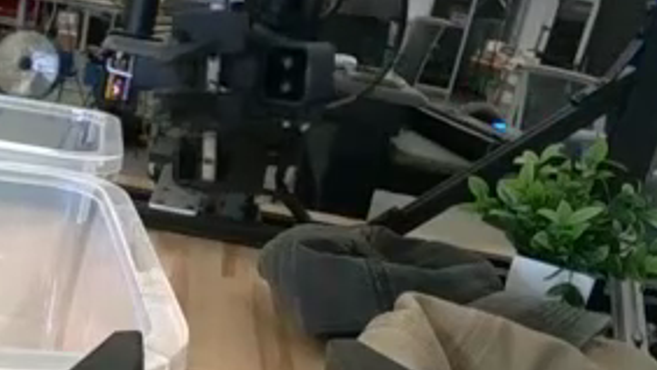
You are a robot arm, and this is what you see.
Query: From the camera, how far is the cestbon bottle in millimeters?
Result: Cestbon bottle not found
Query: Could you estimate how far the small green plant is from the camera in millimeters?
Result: 657
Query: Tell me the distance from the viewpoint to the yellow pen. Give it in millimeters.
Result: No yellow pen visible
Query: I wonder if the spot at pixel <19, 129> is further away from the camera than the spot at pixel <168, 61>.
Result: No
